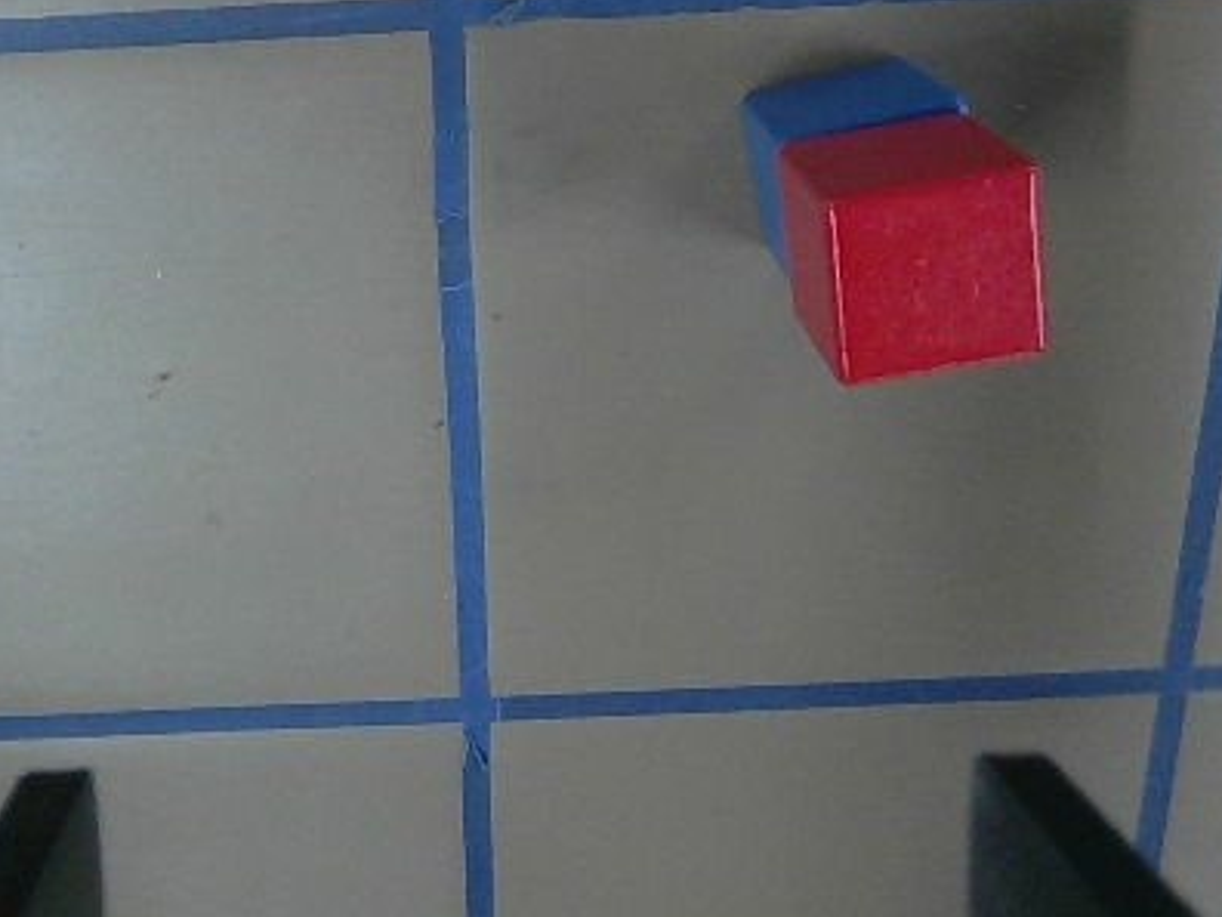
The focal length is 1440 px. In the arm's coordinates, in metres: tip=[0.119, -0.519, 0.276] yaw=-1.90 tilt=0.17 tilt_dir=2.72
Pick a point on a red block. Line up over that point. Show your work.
Red block: pixel (918, 217)
Where the gripper would land: (473, 210)
Error right in the image ≈ 0.100 m
Error up in the image ≈ 0.019 m
Image right, in the arm's axes = (cos(yaw), sin(yaw)) = (cos(-1.90), sin(-1.90)) = (-0.323, -0.946)
Image up, in the arm's axes = (-sin(yaw), cos(yaw)) = (0.946, -0.323)
Move = error right * image right + error up * image up = 0.100 * (-0.323, -0.946) + 0.019 * (0.946, -0.323) = (-0.014, -0.101) m
Target = tip + move = (0.119, -0.519) + (-0.014, -0.101) = (0.105, -0.620) m
Length of the move = sqrt((-0.014)^2 + (-0.101)^2) = 0.102 m
Lined up before moving (within 0.02 m)? 0.102 >= 0.02, so no
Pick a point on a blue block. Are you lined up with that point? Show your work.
Blue block: pixel (877, 94)
Where the gripper would land: (473, 210)
Error right in the image ≈ 0.109 m
Error up in the image ≈ 0.037 m
Image right, in the arm's axes = (cos(yaw), sin(yaw)) = (cos(-1.90), sin(-1.90)) = (-0.323, -0.946)
Image up, in the arm's axes = (-sin(yaw), cos(yaw)) = (0.946, -0.323)
Move = error right * image right + error up * image up = 0.109 * (-0.323, -0.946) + 0.037 * (0.946, -0.323) = (0.000, -0.115) m
Target = tip + move = (0.119, -0.519) + (0.000, -0.115) = (0.119, -0.634) m
Length of the move = sqrt(0.000^2 + (-0.115)^2) = 0.115 m
Lined up (within 0.02 m)? 0.115 >= 0.02, so no
